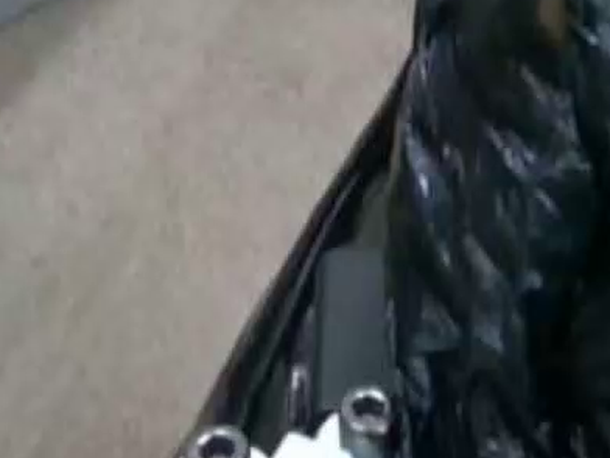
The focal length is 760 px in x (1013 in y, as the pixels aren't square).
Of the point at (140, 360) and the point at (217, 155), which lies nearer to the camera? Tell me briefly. Looks like the point at (140, 360).
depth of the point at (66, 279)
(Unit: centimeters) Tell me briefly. About 57.5 cm from the camera.
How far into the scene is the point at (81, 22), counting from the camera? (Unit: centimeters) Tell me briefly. I'd estimate 75.0 cm.
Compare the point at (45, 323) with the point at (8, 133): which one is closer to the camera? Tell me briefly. That would be the point at (45, 323).
